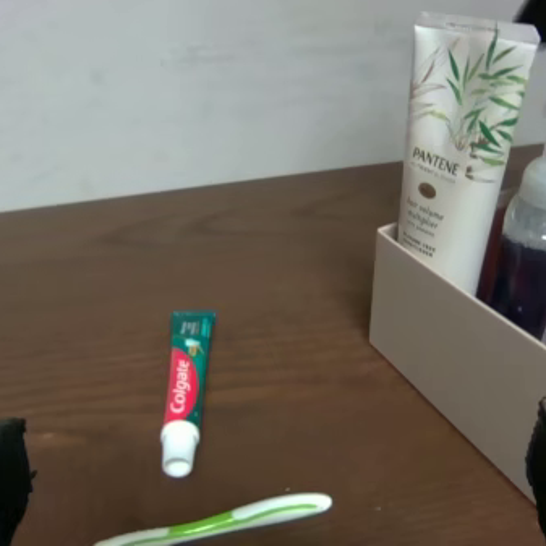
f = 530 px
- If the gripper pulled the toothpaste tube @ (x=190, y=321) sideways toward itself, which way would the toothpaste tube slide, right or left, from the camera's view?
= right
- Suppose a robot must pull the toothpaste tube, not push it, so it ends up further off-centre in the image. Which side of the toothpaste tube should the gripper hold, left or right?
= left
